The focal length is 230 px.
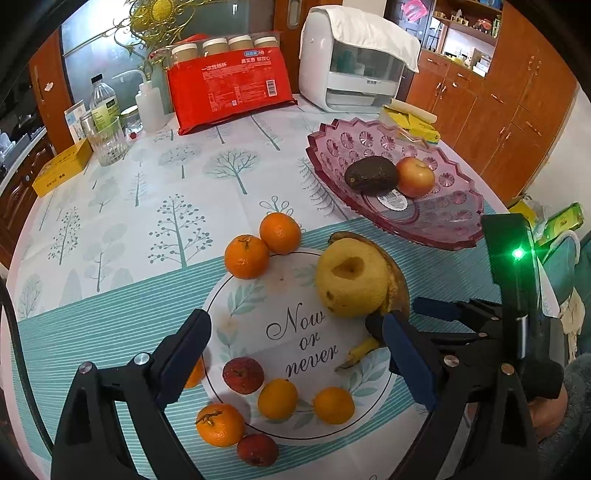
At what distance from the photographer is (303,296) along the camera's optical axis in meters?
0.227

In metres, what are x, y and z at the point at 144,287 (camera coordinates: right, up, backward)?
(-0.168, -0.041, -0.213)

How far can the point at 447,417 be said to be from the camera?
4.0 centimetres

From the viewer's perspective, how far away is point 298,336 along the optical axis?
20.4cm

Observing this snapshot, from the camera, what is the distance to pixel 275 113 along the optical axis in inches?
18.29

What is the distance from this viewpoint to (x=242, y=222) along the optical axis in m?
0.273

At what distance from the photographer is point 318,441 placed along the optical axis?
0.483 ft

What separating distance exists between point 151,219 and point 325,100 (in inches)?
18.02

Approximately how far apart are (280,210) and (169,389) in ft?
0.819

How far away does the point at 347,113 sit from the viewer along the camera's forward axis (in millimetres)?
503

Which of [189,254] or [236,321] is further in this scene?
[189,254]

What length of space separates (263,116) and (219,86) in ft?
0.427

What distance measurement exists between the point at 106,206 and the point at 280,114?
416 millimetres

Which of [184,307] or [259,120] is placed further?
[259,120]

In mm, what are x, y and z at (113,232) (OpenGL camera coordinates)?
(-257, 26, -248)

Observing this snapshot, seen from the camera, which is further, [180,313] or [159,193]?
[159,193]

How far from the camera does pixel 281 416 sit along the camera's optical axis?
14.4 cm

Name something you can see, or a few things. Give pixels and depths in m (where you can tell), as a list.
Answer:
- drinking glass (107, 141)
- big yellow pear (351, 283): 0.181 m
- red package (229, 88): 0.369 m
- brown overripe banana (396, 284): 0.206 m
- red-yellow apple (416, 176): 0.283 m
- pink glass fruit dish (332, 147)
